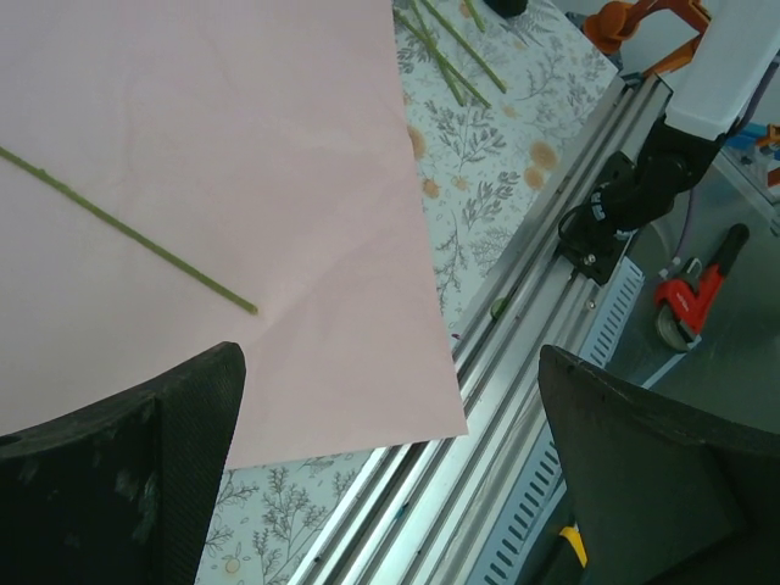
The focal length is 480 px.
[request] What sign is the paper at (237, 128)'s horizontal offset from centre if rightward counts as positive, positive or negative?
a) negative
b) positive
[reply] a) negative
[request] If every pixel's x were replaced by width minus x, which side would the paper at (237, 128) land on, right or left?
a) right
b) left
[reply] a) right
